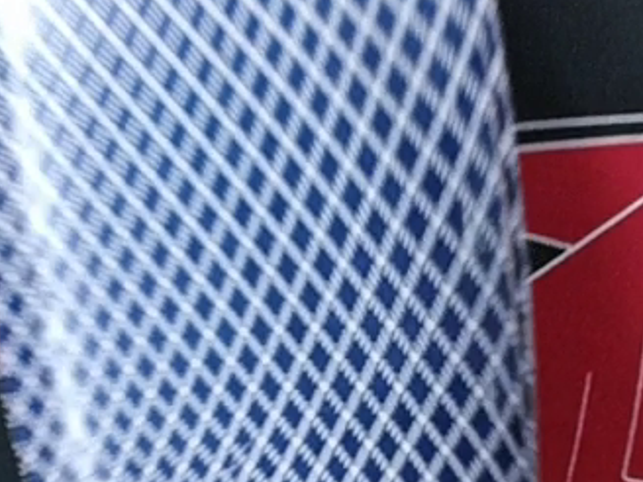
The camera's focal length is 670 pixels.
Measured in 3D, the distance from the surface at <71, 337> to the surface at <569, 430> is 10 centimeters.
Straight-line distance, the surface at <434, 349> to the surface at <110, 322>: 3 centimeters.
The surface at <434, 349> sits 6 centimeters from the camera.
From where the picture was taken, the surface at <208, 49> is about 6 centimeters away.
